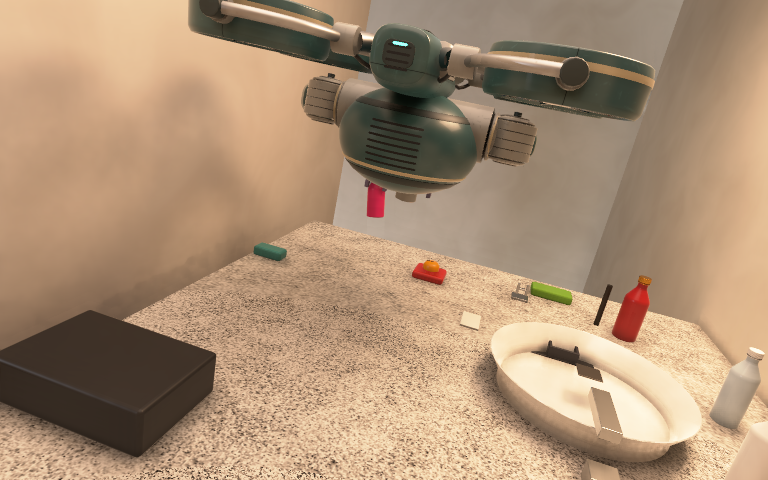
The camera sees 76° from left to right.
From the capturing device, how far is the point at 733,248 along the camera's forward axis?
1551 mm

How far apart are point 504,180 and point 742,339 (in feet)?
9.619

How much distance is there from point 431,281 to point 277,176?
705mm

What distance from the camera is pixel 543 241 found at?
166.50 inches

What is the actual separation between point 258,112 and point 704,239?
5.323 feet

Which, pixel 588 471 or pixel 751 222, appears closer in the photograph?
pixel 588 471

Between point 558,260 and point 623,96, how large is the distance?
12.487ft

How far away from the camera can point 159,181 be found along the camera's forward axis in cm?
118.6

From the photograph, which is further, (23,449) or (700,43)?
(700,43)

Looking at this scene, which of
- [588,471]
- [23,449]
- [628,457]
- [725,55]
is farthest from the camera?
[725,55]

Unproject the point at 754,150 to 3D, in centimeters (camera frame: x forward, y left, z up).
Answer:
(158.8, -119.9, 29.0)

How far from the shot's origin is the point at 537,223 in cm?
420.6

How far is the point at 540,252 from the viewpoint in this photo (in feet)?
13.971

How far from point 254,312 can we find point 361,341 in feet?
0.845

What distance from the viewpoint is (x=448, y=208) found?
4.376 metres

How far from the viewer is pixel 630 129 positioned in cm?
384.6

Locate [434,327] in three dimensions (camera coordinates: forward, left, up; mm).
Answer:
(1241, -128, -221)

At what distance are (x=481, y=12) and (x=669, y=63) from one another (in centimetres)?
158.8

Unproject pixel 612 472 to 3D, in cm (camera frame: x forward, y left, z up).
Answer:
(79.3, -36.9, -37.6)

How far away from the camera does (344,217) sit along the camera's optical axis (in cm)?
465.9

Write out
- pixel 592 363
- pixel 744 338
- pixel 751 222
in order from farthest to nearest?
1. pixel 751 222
2. pixel 744 338
3. pixel 592 363

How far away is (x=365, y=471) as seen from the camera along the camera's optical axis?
29.07 inches

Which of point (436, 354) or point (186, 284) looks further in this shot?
point (186, 284)
